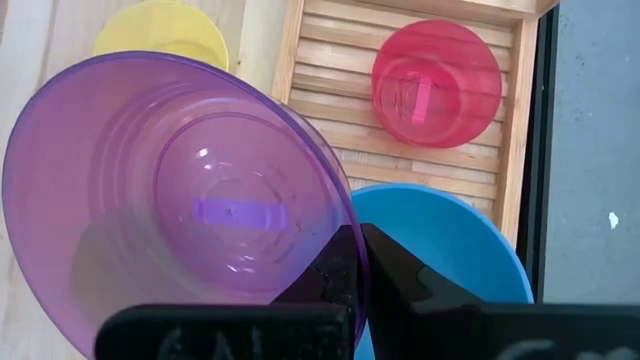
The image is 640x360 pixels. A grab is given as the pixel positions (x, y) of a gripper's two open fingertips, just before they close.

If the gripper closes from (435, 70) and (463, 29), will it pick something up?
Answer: Yes

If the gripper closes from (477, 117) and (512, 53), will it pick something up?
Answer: No

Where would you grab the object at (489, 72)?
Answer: [[378, 39], [404, 65]]

